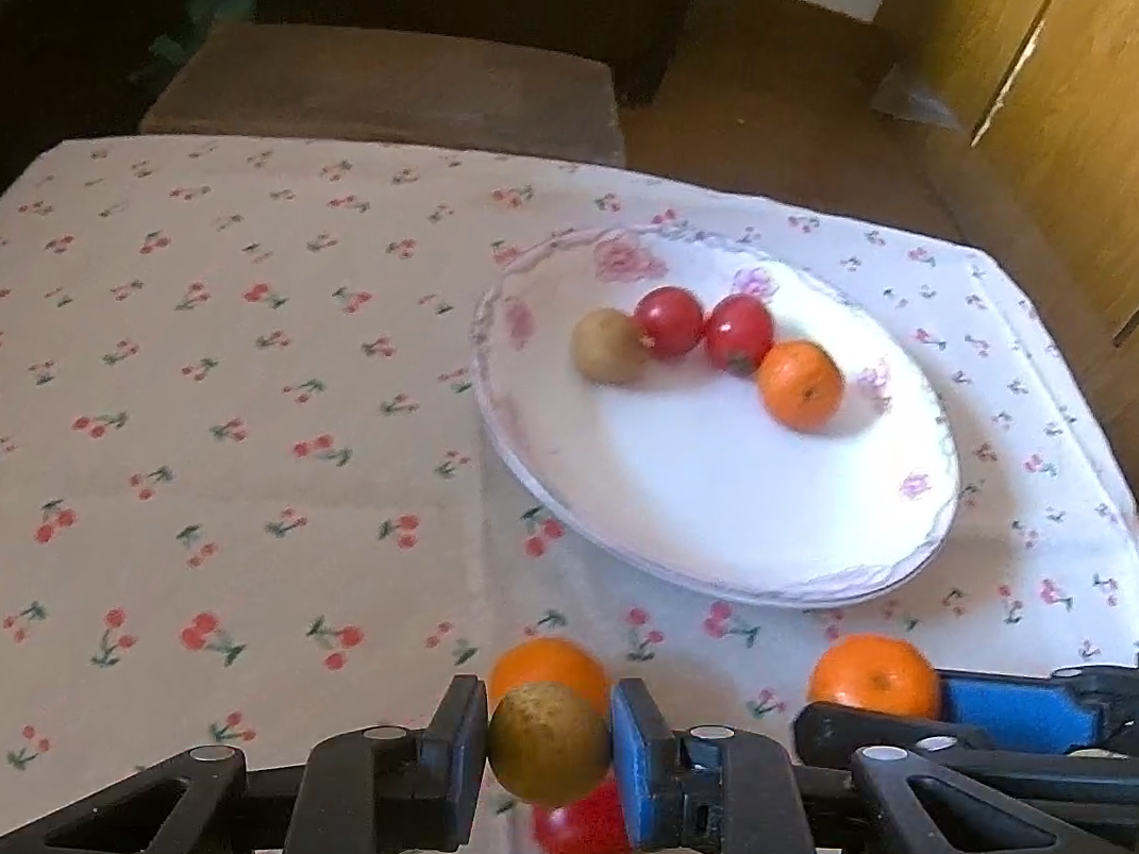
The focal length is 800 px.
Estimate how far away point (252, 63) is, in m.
0.416
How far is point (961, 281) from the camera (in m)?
0.418
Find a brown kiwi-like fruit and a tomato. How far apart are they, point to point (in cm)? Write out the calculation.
Brown kiwi-like fruit: pixel (606, 345), depth ≈ 28.4 cm
Tomato: pixel (742, 325), depth ≈ 30.0 cm
Difference in the image plane ≈ 5.6 cm
Depth difference = 30.0 - 28.4 = 1.6 cm
Distance = √(difference in the image plane² + depth difference²) = √(5.6² + 1.6²) = 5.8 cm
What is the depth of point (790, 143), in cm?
103.5
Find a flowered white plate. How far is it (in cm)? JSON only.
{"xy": [676, 470], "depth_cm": 28.2}
